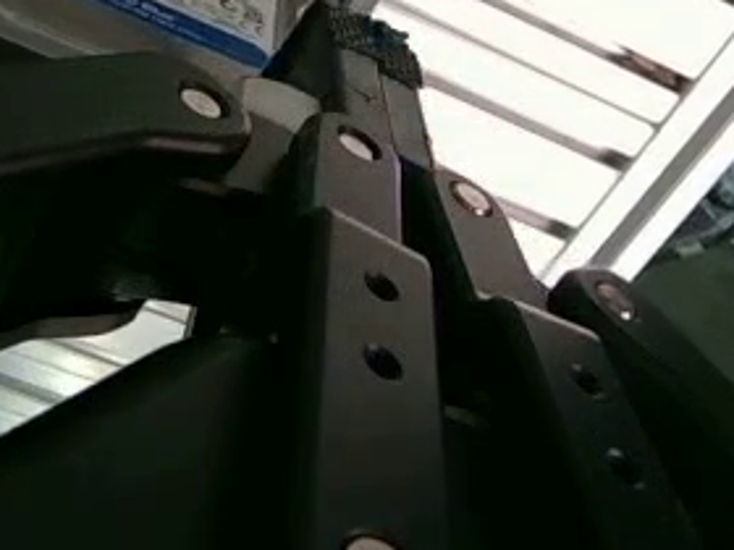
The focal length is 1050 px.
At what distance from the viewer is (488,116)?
41.3cm

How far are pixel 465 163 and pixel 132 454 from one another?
362 millimetres

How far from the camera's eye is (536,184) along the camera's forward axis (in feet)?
1.429

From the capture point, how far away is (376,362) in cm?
8.8

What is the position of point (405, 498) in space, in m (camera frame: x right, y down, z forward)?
(0.002, 0.015, 0.074)

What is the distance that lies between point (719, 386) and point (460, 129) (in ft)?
1.015

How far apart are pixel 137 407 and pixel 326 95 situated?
7.0 centimetres

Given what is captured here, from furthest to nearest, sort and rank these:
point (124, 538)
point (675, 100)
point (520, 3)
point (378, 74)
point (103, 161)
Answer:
point (675, 100)
point (520, 3)
point (378, 74)
point (103, 161)
point (124, 538)

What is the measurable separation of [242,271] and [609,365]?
3.8 centimetres

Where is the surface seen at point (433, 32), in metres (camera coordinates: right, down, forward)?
(0.025, -0.092, 0.389)

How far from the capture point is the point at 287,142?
0.403 ft

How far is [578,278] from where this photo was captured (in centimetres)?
12.3

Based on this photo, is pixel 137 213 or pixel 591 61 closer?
pixel 137 213

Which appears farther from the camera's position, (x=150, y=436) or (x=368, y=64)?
(x=368, y=64)

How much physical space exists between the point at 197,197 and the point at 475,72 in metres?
0.307

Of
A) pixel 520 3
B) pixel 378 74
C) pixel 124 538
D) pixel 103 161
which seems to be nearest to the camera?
pixel 124 538

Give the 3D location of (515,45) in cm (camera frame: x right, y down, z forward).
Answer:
(5.6, -8.7, 39.3)

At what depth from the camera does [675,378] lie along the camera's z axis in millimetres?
113

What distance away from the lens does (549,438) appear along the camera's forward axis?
0.089 meters

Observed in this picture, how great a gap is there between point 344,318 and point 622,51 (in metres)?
0.336

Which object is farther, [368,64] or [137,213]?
[368,64]

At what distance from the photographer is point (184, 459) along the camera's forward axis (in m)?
0.077

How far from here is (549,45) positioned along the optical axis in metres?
0.394
